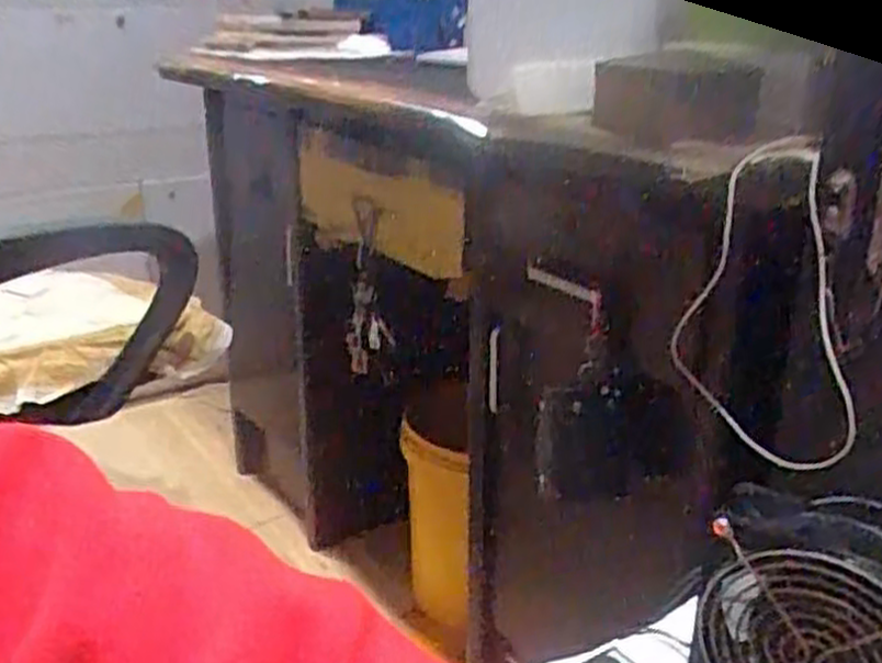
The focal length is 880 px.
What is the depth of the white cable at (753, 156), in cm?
59.3
